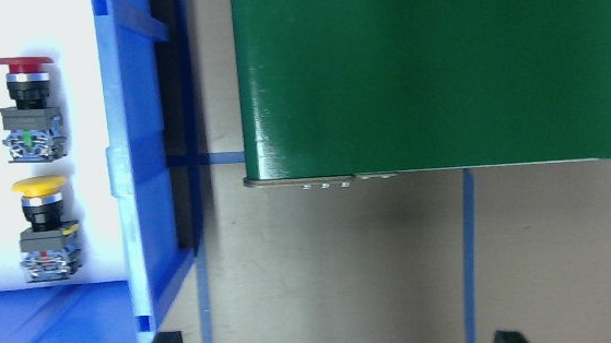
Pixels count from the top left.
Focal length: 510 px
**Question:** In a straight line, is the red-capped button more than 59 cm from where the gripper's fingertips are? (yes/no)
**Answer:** No

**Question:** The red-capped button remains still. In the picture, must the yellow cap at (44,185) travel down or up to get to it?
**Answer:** Up

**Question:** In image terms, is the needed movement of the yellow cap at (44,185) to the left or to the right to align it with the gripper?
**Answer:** Right

